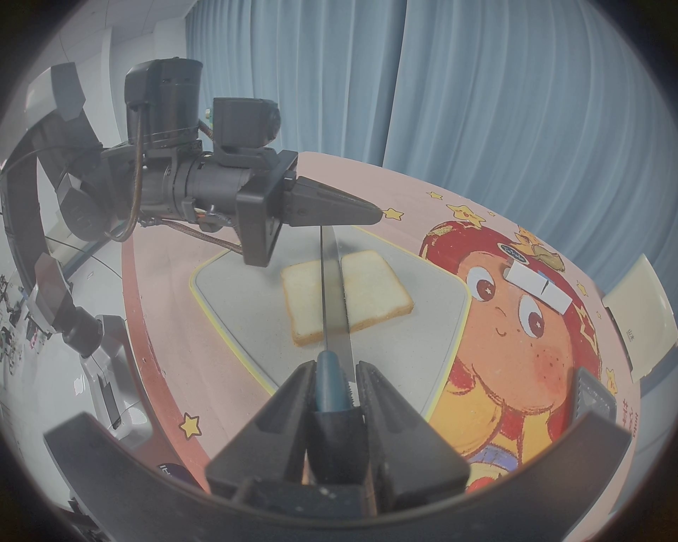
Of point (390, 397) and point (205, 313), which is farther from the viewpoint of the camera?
point (205, 313)

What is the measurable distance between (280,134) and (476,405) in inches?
65.11

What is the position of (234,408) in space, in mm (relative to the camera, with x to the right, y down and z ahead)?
(-73, 96, 98)

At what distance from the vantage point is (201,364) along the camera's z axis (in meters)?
0.12

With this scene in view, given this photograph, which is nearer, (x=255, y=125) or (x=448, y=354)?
(x=255, y=125)

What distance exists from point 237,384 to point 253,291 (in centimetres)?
8.3

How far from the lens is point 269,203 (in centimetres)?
8.9

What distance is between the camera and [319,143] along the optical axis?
1.03m

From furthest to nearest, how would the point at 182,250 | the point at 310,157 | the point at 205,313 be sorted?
the point at 310,157 > the point at 182,250 > the point at 205,313

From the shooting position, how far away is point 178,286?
6.39 inches

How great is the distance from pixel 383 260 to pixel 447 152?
33.43 inches

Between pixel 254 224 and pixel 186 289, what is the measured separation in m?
0.15

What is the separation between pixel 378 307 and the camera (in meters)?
0.15

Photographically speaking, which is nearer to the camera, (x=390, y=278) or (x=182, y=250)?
(x=390, y=278)

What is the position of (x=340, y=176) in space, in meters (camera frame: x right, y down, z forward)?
(0.004, -0.209, 0.379)

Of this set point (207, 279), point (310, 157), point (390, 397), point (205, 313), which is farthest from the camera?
point (310, 157)

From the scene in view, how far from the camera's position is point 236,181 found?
9.8cm

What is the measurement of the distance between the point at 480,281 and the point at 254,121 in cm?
26.4

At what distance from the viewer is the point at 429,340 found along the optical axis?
0.14 m

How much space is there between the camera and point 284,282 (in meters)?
0.16

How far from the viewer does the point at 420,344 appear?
0.442ft

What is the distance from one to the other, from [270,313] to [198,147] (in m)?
0.15

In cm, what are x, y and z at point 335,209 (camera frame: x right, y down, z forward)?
(-0.3, -4.5, 12.9)
